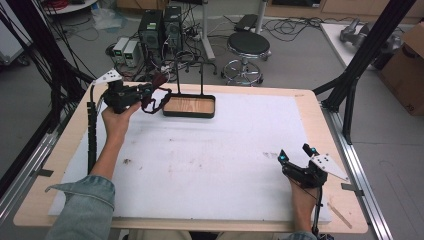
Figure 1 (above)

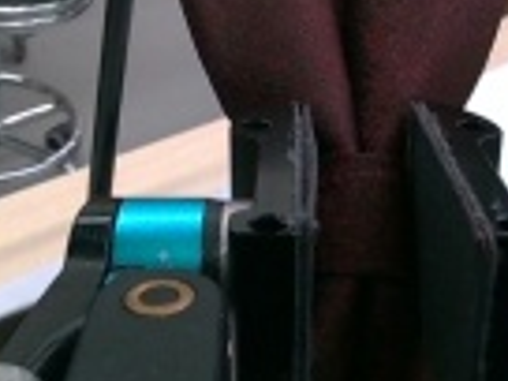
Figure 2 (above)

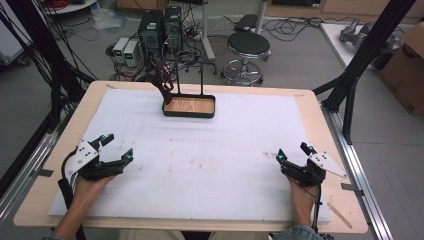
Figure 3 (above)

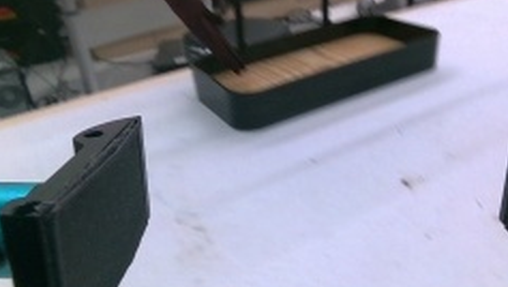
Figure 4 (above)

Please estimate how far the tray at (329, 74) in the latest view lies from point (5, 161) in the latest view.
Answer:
about 0.234 m
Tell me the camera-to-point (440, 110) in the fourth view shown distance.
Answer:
about 0.326 m
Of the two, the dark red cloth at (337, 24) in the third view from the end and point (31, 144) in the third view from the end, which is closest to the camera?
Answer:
the dark red cloth at (337, 24) in the third view from the end
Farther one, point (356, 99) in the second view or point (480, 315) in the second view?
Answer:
point (356, 99) in the second view
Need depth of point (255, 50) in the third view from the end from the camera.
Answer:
about 0.109 m
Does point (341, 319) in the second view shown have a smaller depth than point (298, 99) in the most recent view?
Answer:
yep
